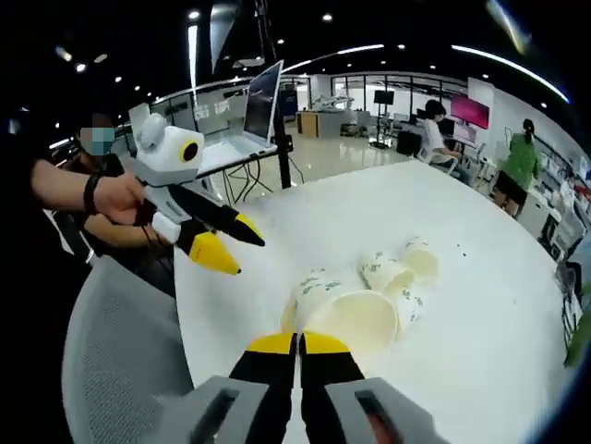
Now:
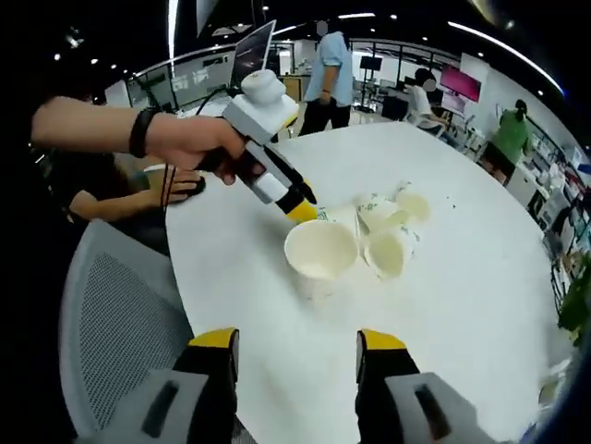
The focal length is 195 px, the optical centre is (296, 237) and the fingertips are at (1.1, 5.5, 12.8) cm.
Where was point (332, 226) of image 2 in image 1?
[328, 292]
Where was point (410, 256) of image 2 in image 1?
[410, 322]
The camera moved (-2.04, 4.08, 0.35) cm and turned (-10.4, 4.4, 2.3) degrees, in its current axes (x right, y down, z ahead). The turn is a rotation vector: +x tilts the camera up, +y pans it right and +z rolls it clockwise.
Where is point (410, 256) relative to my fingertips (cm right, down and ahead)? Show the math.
Match in image 1: (410, 322)
Lens distortion: too large to triangulate
Depth by eye ≈ 22.9 cm
Right of the camera ≈ 15.3 cm
Down from the camera ≈ 2.6 cm
Offset = (right, down, depth) − fingertips = (15.3, 2.6, 22.9) − (1.1, 5.5, 12.8) = (14.2, -2.9, 10.1) cm
Is that point where the fingertips would close? no
